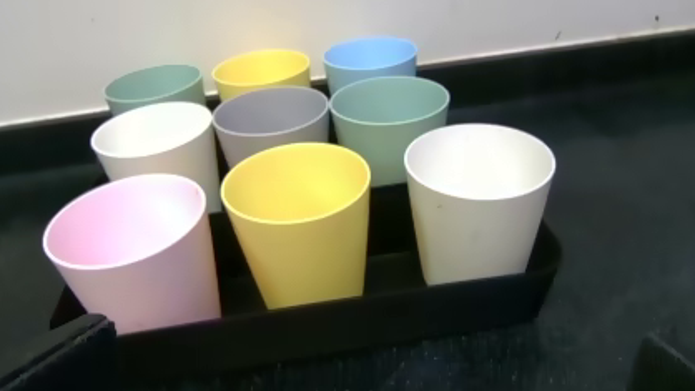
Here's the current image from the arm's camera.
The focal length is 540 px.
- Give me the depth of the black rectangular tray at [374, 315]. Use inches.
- 10.9 in from the camera.
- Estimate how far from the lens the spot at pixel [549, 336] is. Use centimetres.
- About 29.1 cm.
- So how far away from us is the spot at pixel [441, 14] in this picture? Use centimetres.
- Around 51.9 cm.
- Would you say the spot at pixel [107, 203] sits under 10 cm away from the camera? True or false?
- False.
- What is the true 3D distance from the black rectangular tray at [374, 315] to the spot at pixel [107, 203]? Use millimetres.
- 152 mm
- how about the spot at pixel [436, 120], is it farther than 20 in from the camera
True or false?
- False.
